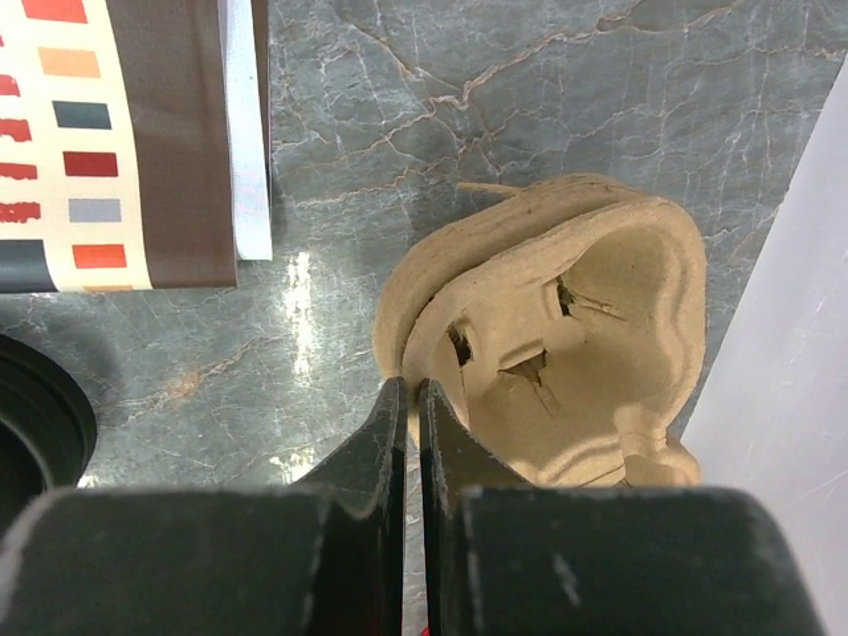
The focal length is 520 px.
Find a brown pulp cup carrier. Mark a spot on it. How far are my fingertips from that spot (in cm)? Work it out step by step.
Where the fingertips would meet: pixel (414, 391), depth ≈ 14.9 cm
Brown pulp cup carrier: pixel (549, 308), depth ≈ 19.7 cm
Forward = object depth - fingertip depth = 19.7 - 14.9 = 4.8 cm
Right of the fingertips ≈ 5.0 cm
Down from the fingertips ≈ -2.5 cm
Distance = sqrt(forward^2 + right^2 + down^2) = sqrt(4.8^2 + 5.0^2 + (-2.5)^2) = 7.4 cm
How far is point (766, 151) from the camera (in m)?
0.226
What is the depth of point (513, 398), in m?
0.194
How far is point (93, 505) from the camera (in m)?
0.033
